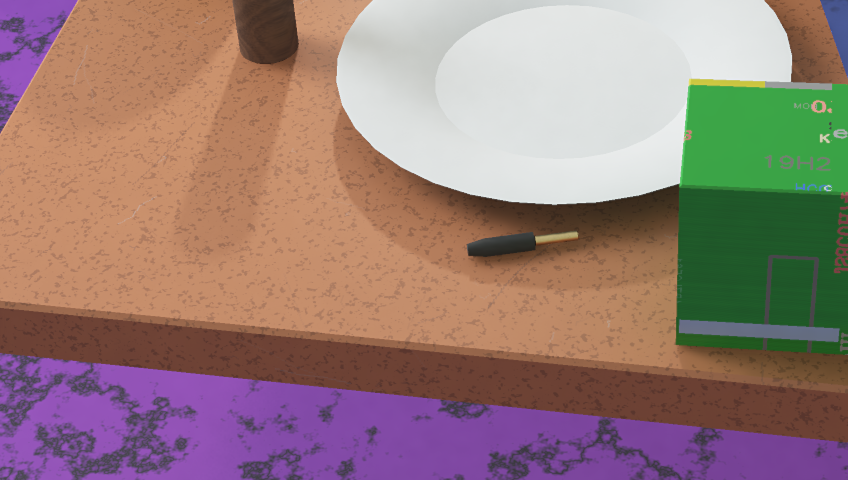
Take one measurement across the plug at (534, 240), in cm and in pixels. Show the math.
Real span ≈ 4.4 cm
Edge pixels: (467, 249), (578, 235)
Span in the image = √((578 - 467)² + (249 - 235)²) = 112 px
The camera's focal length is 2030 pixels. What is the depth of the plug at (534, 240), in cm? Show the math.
Depth = focal length × real span / span in the image = 2030 × 4.4 / 112 = 79.8 cm
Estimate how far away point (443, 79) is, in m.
0.888
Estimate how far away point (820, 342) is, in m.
0.747
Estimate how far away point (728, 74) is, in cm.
86.7
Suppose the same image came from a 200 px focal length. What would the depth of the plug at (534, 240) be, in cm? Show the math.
Depth = focal length × real span / span in the image = 200 × 4.4 / 112 = 7.9 cm
